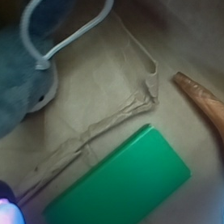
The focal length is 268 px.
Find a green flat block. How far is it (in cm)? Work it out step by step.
Position in the image: (118, 193)
Edge pixels: (94, 167), (139, 221)
Size in the image = √((139 - 94)² + (221 - 167)²) = 70 px
True size ≈ 3.0 cm
Depth = focal length · true size / size in the image = 268 · 3.0 / 70 = 11.5 cm
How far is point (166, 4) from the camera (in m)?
0.129
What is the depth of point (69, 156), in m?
0.124
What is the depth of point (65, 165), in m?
0.124
